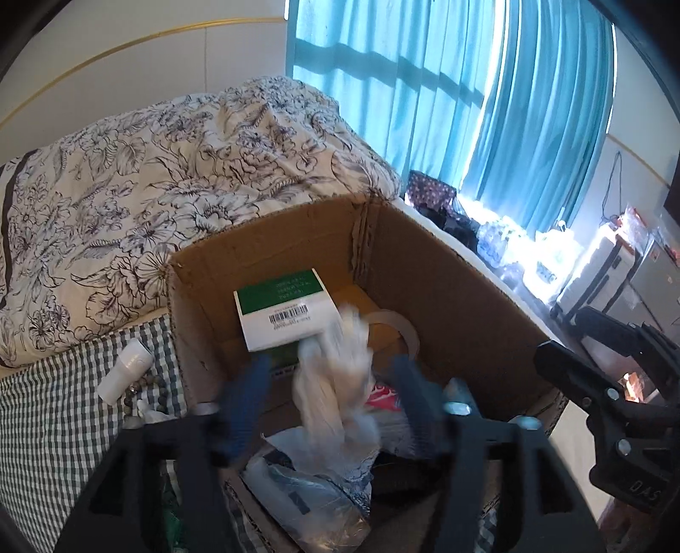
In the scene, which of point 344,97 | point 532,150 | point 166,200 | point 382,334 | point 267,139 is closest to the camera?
point 382,334

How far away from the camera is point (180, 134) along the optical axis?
0.408 metres

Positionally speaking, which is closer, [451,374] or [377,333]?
[451,374]

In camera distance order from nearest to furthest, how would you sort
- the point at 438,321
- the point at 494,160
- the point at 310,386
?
the point at 310,386, the point at 438,321, the point at 494,160

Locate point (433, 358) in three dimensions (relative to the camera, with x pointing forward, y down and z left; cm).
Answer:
(28.2, 7.8, -12.1)

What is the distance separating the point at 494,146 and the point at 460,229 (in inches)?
32.59

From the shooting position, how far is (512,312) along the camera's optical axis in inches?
6.79

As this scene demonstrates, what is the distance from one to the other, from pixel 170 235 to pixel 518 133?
215.9cm

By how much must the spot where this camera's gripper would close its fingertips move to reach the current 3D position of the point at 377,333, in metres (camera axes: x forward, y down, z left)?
(0.188, 0.017, -0.059)

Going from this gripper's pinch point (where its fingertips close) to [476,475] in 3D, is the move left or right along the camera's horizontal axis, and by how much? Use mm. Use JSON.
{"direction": "right", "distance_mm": 37}

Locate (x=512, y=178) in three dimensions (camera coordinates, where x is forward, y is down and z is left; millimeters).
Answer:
(1495, -864, -1391)

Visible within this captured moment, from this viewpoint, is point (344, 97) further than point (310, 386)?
Yes

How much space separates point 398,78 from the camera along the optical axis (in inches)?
41.22

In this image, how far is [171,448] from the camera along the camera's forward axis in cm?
5.8

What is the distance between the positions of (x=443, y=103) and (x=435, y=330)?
173.9cm

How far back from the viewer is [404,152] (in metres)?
1.443

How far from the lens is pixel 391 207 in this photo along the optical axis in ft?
0.833

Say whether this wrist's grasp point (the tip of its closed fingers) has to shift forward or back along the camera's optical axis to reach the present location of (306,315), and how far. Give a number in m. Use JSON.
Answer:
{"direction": "forward", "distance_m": 0.110}

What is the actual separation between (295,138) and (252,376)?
0.442 m

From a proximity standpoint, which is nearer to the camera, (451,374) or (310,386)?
(310,386)

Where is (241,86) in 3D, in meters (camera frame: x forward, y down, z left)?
(0.475, -0.507, 0.218)

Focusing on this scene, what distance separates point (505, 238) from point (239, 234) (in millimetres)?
1593

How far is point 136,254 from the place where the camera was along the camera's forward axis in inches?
11.87

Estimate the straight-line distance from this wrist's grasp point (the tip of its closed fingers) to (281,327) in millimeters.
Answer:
109

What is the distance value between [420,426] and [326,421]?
6.2 cm

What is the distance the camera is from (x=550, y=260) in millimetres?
1116

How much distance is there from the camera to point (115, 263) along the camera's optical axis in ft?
0.947
